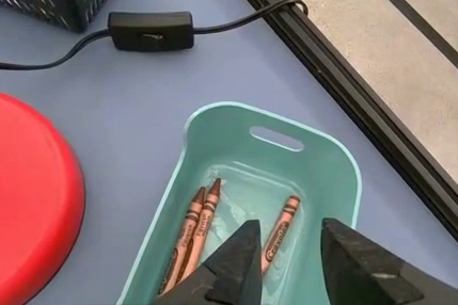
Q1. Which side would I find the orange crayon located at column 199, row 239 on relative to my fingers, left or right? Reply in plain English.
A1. Left, I think.

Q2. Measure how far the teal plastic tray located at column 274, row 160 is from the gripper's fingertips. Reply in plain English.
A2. Around 12.9 centimeters to the teal plastic tray.

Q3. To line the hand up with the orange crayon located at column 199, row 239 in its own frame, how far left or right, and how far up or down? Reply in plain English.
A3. To line the gripper up with the orange crayon located at column 199, row 239 in its own frame, it should move 4.8 centimeters to the left and 5.5 centimeters down.

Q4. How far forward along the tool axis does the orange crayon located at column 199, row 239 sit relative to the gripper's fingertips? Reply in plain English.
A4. About 9.7 centimeters along the axis.

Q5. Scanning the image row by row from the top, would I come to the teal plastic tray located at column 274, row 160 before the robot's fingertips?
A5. Yes.

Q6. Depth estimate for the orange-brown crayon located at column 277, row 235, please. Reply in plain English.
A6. 22.9 centimeters.

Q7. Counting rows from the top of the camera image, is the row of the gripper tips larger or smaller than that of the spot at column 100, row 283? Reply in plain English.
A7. The row number is smaller for the gripper tips.

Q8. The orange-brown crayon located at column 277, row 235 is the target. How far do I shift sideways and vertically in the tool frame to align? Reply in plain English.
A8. It's 0.1 centimeters to the right and 5.7 centimeters down in the gripper's frame.

